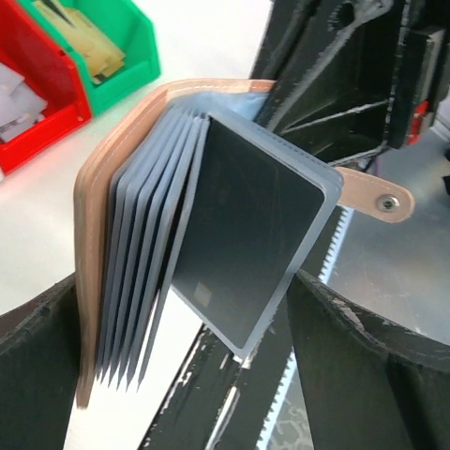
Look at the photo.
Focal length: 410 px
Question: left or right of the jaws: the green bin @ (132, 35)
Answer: left

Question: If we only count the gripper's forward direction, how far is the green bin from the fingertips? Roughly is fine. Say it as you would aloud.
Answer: four hundred sixteen millimetres

